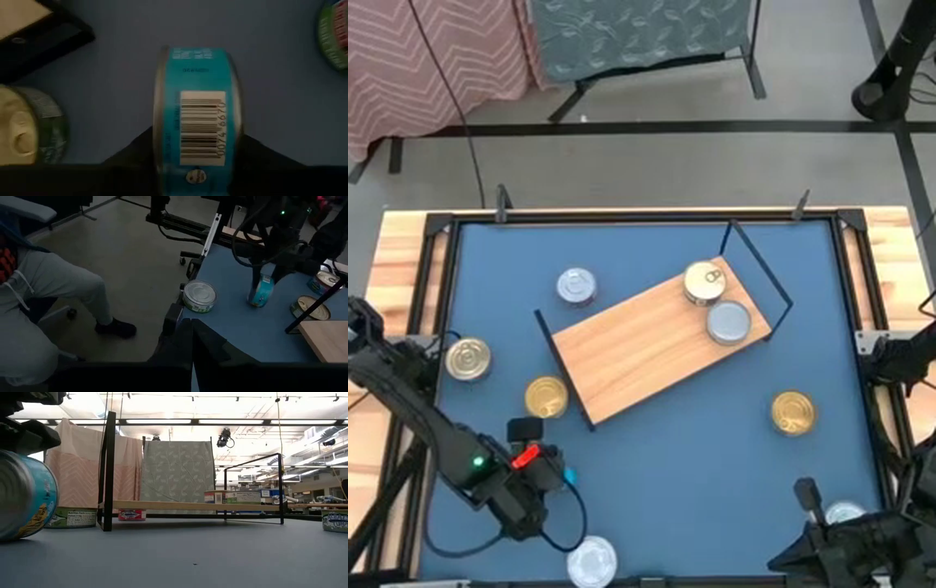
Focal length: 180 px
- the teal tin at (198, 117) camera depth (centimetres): 6.8
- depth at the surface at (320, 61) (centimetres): 15.0
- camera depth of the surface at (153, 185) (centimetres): 7.5
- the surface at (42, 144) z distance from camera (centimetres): 13.2
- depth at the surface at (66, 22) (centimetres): 12.6
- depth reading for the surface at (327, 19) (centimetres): 13.3
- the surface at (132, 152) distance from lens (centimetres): 6.6
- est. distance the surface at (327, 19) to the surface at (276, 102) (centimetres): 7.2
